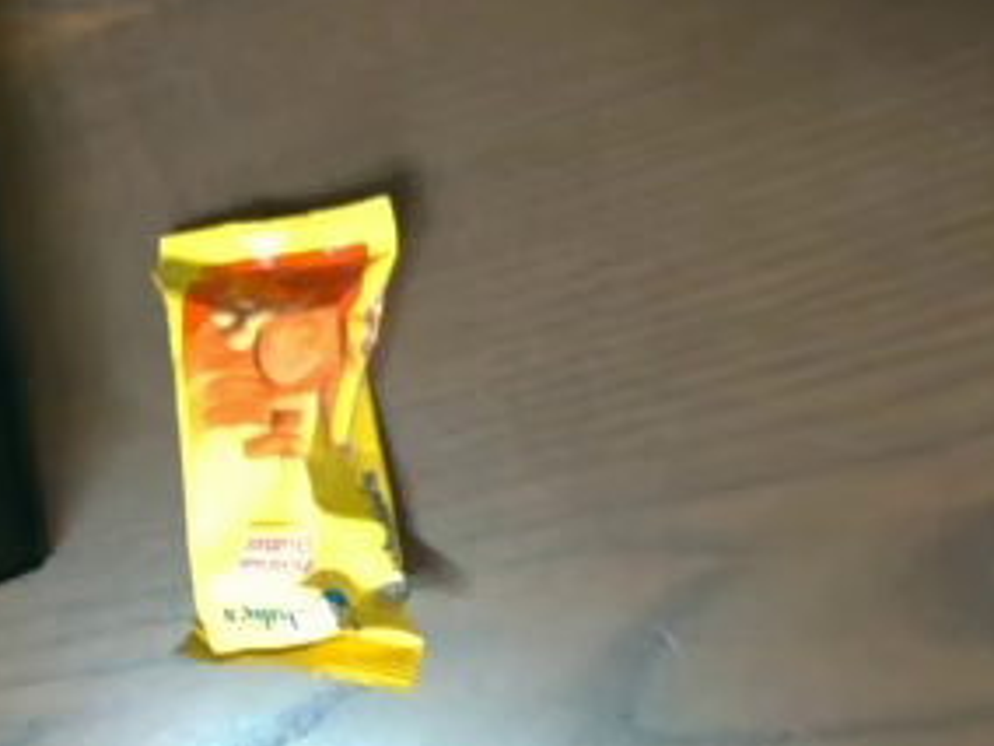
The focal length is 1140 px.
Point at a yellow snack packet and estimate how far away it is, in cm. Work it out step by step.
Pixel: (271, 285)
Edge pixels: (274, 221), (301, 665)
Apparent span = sqrt((301 - 274)**2 + (665 - 221)**2) = 445 px
Physical span ~ 11.2 cm
Distance from the camera = focal length * physical span / apparent span = 1140 * 11.2 / 445 = 28.7 cm
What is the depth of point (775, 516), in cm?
29.3
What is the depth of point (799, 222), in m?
0.287
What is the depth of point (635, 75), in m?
0.289
